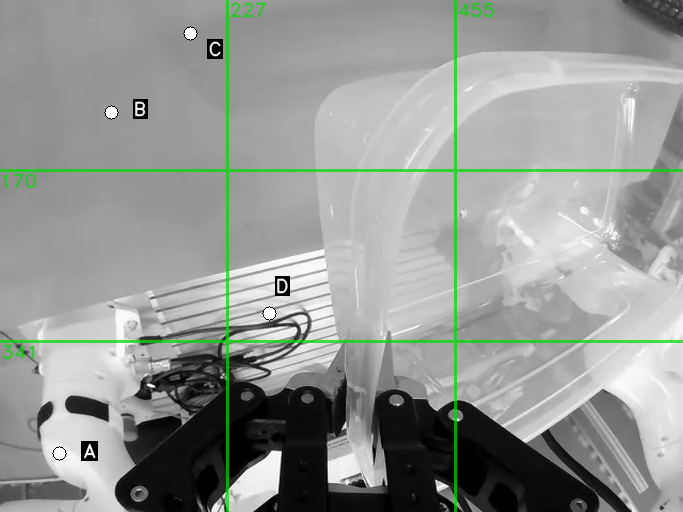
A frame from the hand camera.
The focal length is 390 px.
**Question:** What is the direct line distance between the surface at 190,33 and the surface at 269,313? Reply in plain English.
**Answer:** roughly 48.5 cm

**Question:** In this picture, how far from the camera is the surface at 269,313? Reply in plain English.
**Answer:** Roughly 64.0 cm from the viewpoint.

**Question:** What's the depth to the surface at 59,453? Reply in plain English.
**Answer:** I'd estimate 30.7 cm.

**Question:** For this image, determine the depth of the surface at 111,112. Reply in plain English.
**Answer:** 23.3 cm or so.

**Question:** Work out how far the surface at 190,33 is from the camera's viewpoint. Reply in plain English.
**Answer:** I'd estimate 22.1 cm.

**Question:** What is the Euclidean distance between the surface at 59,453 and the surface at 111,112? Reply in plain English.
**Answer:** Somewhere around 36.2 cm.

